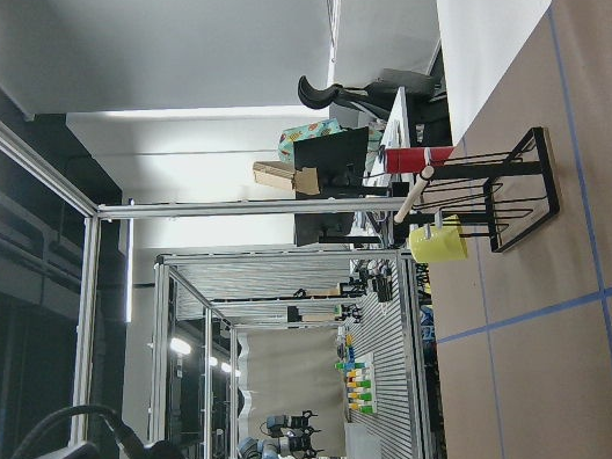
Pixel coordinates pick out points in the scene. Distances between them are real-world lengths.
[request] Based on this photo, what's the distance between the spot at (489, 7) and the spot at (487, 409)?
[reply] I'd say 35.0 inches.
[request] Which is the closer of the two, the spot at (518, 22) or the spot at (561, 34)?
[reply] Going with the spot at (561, 34).
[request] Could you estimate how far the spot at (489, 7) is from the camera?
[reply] Roughly 49.0 inches.
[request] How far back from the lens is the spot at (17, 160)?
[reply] That's 43.2 inches.
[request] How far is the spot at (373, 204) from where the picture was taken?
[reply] It's 58.9 inches away.
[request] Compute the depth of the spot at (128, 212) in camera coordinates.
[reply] It's 58.4 inches away.
